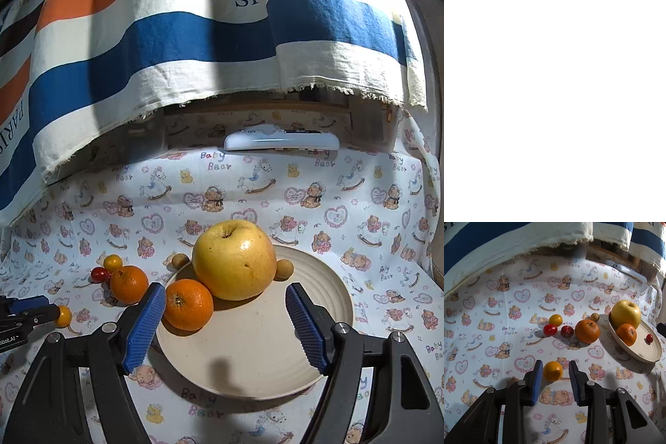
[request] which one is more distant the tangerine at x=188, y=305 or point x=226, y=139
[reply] point x=226, y=139
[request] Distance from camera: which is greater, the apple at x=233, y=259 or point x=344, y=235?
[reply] point x=344, y=235
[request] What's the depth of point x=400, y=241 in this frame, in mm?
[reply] 238 mm
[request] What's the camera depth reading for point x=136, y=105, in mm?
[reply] 173 mm
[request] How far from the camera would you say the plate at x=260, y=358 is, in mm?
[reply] 153 mm
